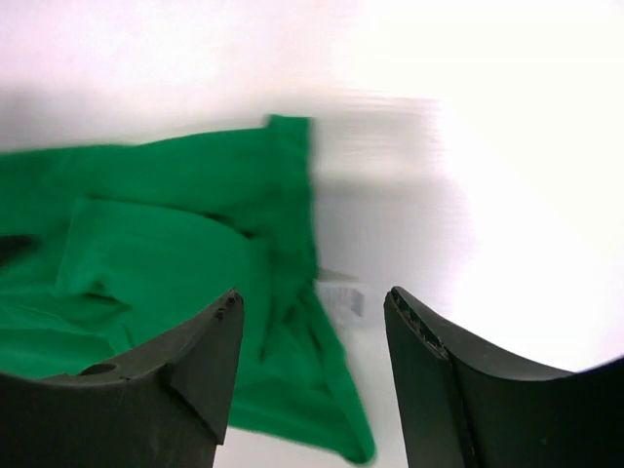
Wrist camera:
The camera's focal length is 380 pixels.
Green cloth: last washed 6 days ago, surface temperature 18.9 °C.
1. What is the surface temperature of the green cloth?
18.9 °C
2. What's the remaining forward stroke to the small white label near x=341, y=296? In mm, please.
55
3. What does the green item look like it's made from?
It seems to be made of soft fabric.
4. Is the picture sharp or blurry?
Rather blurry, with a bright background
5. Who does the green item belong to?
The photo can't tell me who owns it.
